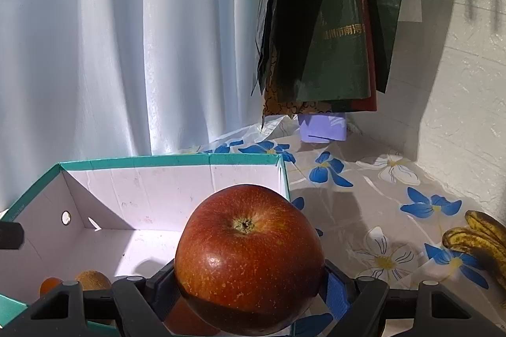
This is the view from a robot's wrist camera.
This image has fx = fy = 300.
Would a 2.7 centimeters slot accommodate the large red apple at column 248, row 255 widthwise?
No.
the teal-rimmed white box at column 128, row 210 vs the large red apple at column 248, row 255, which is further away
teal-rimmed white box
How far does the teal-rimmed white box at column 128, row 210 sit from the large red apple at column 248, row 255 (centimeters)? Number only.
30.4
